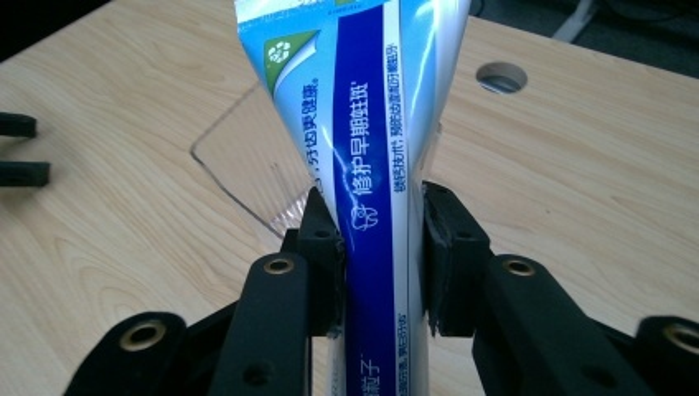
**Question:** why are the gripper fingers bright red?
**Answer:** They aren't red, the gripper fingers are black.

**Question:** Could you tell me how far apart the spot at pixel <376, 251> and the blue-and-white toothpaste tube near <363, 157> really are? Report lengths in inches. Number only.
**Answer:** 0.8

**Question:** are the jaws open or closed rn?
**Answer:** They're closed on the tube, with its body pinched between them.

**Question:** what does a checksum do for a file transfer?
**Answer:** It lets you check whether the data got corrupted or changed along the way.

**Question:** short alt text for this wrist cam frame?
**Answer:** Robot gripper holding a toothpaste tube

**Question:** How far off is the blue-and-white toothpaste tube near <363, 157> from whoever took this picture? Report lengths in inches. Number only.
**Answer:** 3.2

